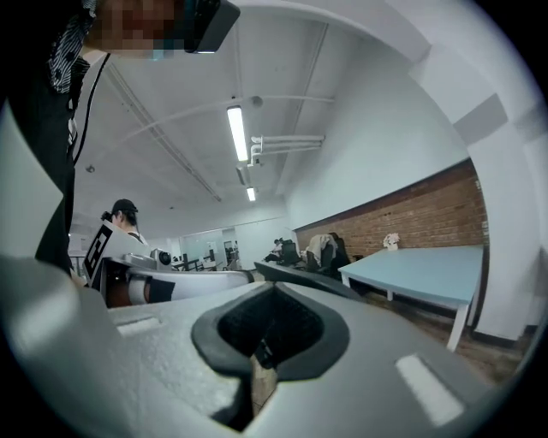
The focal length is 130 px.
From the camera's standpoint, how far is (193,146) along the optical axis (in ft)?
7.917

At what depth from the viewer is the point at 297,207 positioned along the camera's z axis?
4591 millimetres

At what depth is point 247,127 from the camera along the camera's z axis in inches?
86.52

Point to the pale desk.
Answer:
[419,269]

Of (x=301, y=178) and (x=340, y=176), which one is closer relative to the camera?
(x=340, y=176)

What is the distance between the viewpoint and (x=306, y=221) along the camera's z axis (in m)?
4.053

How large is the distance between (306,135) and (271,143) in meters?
0.656

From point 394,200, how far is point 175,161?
419.9cm

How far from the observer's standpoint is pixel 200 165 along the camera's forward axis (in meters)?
3.102

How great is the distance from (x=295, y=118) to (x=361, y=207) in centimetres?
194.1

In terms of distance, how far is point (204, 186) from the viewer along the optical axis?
405.2 centimetres

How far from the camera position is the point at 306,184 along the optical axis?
346.8 cm

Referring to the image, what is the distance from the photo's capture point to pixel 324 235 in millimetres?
2096

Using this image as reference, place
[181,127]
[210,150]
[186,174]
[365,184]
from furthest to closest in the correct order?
[186,174] → [210,150] → [181,127] → [365,184]

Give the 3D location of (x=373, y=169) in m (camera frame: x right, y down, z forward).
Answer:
(1.245, -0.605, 1.328)

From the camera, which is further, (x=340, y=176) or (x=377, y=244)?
(x=340, y=176)

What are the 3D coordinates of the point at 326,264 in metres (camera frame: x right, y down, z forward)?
(0.822, 0.739, 1.885)

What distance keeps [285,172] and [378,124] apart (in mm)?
3058
